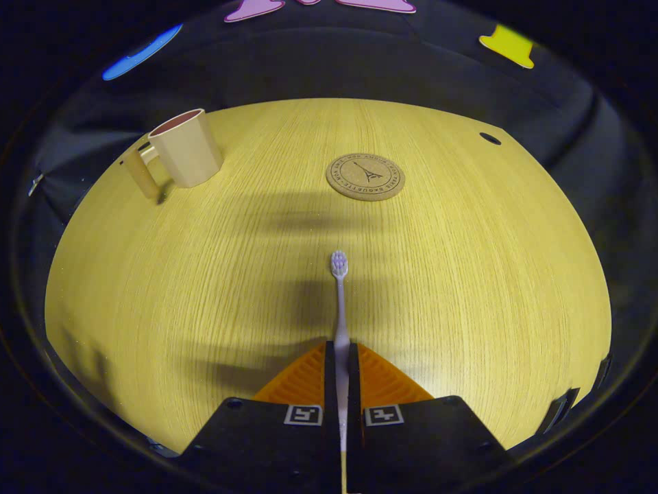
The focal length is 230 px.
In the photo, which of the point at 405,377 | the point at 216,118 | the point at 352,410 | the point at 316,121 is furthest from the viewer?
the point at 216,118

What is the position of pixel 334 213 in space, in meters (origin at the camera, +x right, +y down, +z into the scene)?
(0.005, -0.037, 0.212)

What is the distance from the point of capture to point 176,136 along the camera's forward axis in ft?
0.556

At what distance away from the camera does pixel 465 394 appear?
0.370ft

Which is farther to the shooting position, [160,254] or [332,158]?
[332,158]

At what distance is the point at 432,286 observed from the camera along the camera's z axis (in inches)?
6.64

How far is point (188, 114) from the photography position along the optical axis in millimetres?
192

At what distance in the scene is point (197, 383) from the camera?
0.123 meters

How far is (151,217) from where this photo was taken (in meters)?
0.219

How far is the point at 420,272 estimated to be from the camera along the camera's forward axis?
0.176m

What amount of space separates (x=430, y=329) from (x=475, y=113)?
59.7 centimetres

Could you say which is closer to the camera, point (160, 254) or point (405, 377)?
point (405, 377)

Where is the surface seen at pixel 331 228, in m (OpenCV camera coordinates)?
(0.002, -0.020, 0.203)

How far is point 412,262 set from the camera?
18.2 cm

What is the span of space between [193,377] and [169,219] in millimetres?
202

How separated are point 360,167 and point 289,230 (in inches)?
5.00

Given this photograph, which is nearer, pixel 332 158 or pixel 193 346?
pixel 193 346

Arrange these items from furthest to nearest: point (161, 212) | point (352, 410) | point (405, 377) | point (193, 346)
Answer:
point (161, 212) > point (193, 346) > point (405, 377) > point (352, 410)

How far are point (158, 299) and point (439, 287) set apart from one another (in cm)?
26.3

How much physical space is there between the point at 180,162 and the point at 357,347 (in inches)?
11.25

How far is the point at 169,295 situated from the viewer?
16.6cm

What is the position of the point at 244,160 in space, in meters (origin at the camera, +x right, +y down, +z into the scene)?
(-0.117, -0.136, 0.268)

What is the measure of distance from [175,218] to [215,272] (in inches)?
4.35
